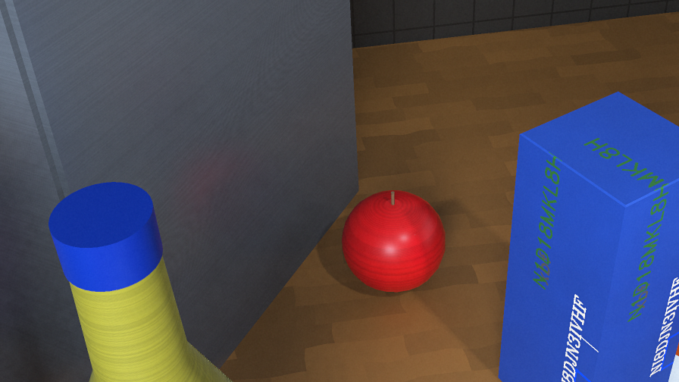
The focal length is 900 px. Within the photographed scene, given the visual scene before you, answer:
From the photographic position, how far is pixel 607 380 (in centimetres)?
50.3

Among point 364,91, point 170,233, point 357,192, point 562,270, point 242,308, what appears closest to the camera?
point 562,270

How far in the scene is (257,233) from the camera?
1.988 ft

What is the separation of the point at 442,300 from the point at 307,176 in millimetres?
133

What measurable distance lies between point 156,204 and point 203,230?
0.06m

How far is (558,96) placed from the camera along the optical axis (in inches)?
33.41

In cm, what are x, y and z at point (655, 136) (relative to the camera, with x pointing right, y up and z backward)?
(16.1, 2.8, -46.0)

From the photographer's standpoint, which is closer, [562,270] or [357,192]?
[562,270]

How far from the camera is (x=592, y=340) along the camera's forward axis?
479mm

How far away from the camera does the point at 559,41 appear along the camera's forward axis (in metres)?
0.93

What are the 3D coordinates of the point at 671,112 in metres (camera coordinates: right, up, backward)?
(0.302, 0.071, -0.818)

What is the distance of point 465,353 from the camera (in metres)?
0.61

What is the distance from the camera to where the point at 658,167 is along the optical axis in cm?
43.9

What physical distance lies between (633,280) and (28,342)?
0.34 meters

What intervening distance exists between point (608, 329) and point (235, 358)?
0.847 ft

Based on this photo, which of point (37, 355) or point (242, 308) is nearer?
point (37, 355)

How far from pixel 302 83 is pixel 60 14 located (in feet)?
0.79

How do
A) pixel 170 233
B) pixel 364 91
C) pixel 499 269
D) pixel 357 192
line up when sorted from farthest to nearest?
pixel 364 91
pixel 357 192
pixel 499 269
pixel 170 233

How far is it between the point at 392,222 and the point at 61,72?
10.97 inches

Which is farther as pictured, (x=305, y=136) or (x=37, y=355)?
(x=305, y=136)

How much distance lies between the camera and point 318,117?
0.65 m

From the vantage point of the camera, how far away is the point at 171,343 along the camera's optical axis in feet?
0.94

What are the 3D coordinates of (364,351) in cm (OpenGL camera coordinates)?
(1.7, -10.9, -61.2)
